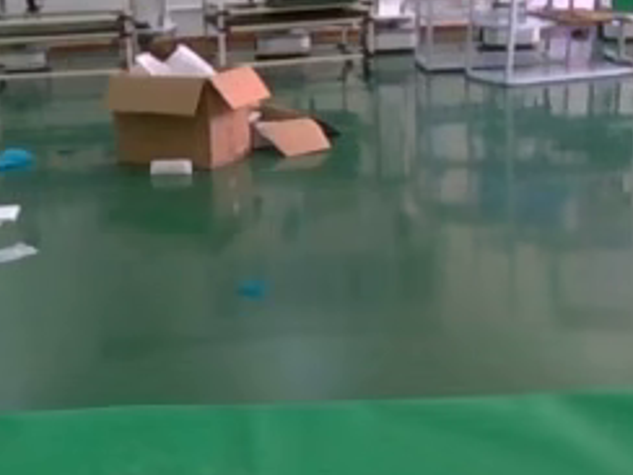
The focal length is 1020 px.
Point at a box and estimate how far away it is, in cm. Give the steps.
Position in the image: (167, 118)
Edge pixels: (116, 122), (250, 117)
Apparent size = √((250 − 116)² + (122 − 117)²) = 134 px
True size ≈ 58.7 cm
Distance from the camera = focal length × true size ÷ apparent size = 1020 × 58.7 ÷ 134 = 446.8 cm
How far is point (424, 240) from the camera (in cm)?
368.8
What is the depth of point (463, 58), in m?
6.755
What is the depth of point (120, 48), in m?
6.559
